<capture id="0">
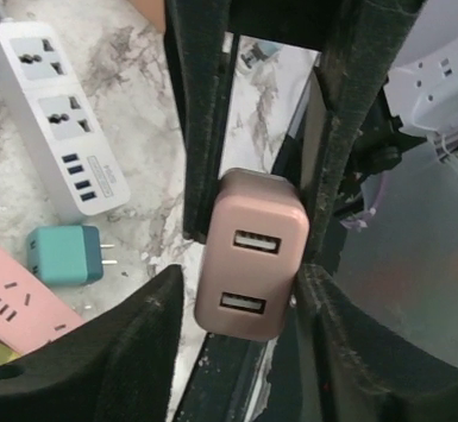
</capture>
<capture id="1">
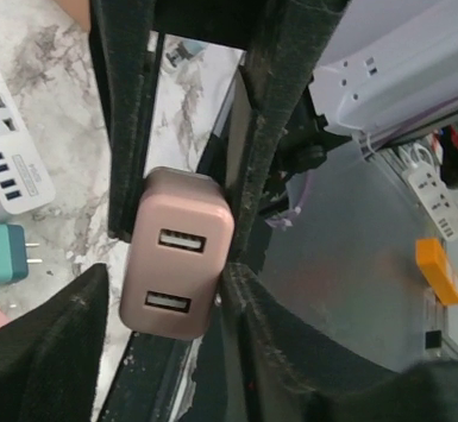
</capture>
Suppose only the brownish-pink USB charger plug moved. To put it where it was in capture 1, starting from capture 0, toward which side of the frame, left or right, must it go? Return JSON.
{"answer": "left"}
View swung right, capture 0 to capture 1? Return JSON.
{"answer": "yes"}
